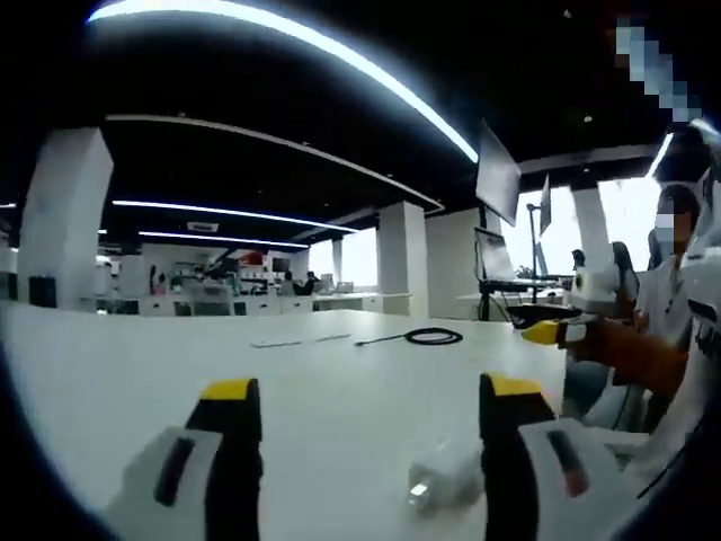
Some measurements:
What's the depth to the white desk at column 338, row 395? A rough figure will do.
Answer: Approx. 0.3 metres.
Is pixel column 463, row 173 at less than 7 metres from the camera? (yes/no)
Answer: Yes.
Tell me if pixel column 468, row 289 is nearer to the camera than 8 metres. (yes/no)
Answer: Yes.
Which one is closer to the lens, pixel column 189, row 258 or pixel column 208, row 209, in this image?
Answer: Pixel column 208, row 209.
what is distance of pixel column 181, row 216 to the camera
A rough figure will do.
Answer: Approx. 4.6 metres.
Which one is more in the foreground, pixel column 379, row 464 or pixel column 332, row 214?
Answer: Pixel column 379, row 464.
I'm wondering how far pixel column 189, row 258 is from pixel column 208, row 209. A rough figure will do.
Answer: Approx. 2.3 metres.
